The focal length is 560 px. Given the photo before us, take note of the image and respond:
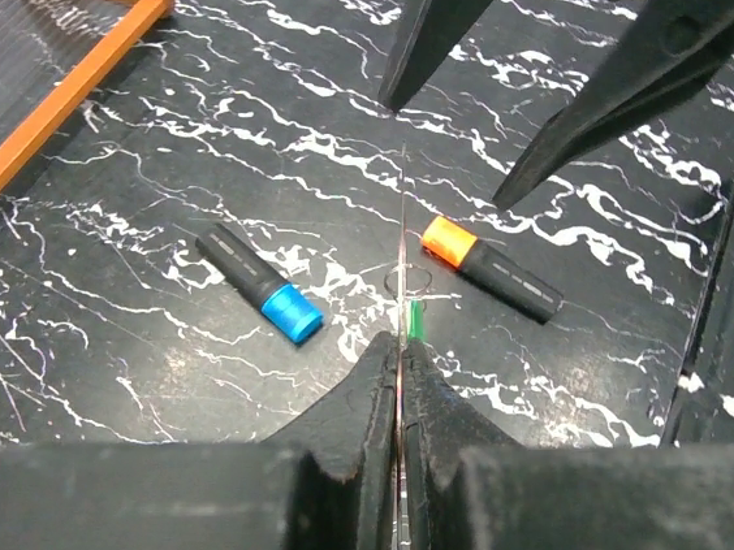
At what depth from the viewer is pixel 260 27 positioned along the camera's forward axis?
0.503 m

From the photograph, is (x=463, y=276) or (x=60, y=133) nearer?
(x=463, y=276)

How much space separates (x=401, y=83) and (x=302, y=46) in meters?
0.330

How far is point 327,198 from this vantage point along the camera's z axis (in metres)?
0.424

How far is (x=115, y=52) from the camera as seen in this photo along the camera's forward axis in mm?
460

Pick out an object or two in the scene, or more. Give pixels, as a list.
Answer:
- keyring [423, 277]
- green key [415, 317]

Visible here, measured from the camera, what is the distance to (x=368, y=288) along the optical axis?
39.2 centimetres

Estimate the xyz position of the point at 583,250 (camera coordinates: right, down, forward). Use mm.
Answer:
(161, -18, 406)

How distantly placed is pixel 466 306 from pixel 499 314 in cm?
2.3

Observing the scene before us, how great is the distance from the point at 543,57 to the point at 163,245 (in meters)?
0.356

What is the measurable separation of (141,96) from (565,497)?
502 mm

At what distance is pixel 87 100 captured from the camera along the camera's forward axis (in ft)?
1.525

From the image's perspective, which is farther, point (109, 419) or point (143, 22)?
point (143, 22)

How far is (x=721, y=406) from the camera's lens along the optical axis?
1.171 ft

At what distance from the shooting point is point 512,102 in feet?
1.535

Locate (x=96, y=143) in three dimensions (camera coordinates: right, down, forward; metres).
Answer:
(-0.206, -0.101, 0.446)

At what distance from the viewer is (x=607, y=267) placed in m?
0.401

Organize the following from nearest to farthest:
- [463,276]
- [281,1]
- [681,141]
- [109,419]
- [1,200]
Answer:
[109,419]
[463,276]
[1,200]
[681,141]
[281,1]
